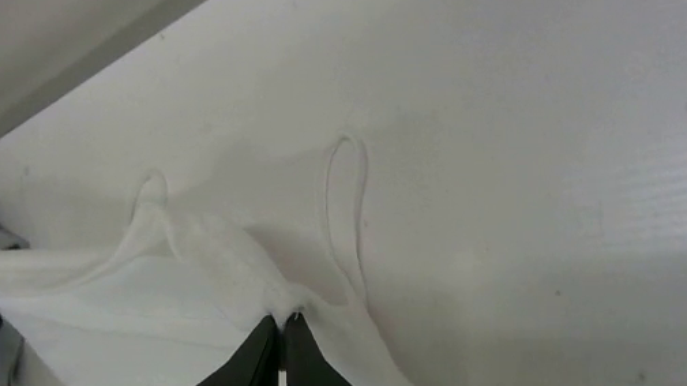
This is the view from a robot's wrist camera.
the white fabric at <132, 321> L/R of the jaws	Left.
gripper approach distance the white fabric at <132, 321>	7.9cm.
